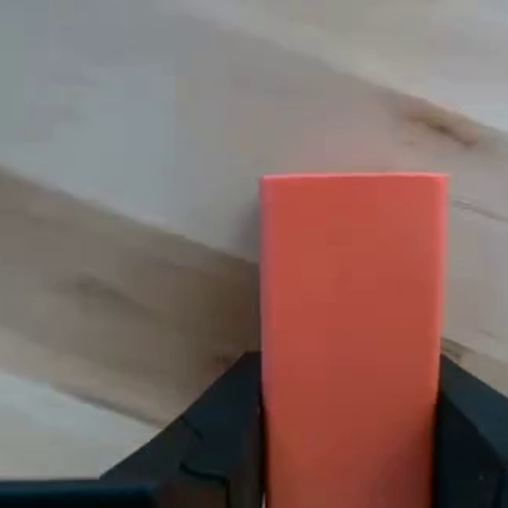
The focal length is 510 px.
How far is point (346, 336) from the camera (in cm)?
7.8
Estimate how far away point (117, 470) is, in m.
0.062
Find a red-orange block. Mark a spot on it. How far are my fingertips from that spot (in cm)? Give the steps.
Where the fingertips would meet: at (335, 372), depth ≈ 10.9 cm
Red-orange block: at (354, 347), depth ≈ 7.9 cm
Forward = object depth − fingertip depth = 7.9 − 10.9 = -3.0 cm
Right of the fingertips ≈ 0.0 cm
Down from the fingertips ≈ -0.9 cm
Total distance = √(forward² + right² + down²) = √((-3.0)² + 0.0² + (-0.9)²) = 3.1 cm
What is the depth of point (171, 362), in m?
0.115
